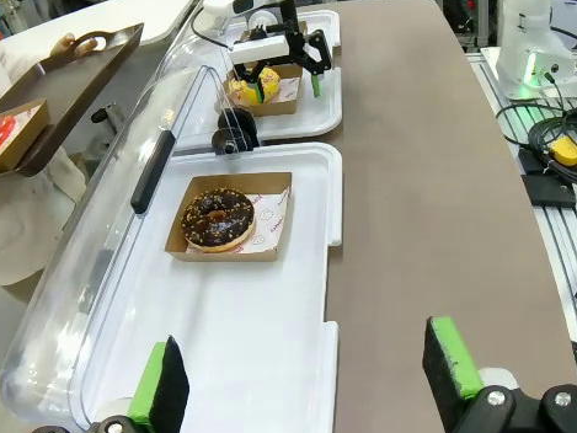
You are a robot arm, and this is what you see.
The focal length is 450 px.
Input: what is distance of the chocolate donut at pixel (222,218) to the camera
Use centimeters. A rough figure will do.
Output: 54 centimetres.
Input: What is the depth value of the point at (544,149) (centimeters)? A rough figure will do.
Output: 73 centimetres.
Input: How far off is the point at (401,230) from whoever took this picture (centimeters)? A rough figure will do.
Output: 52 centimetres.
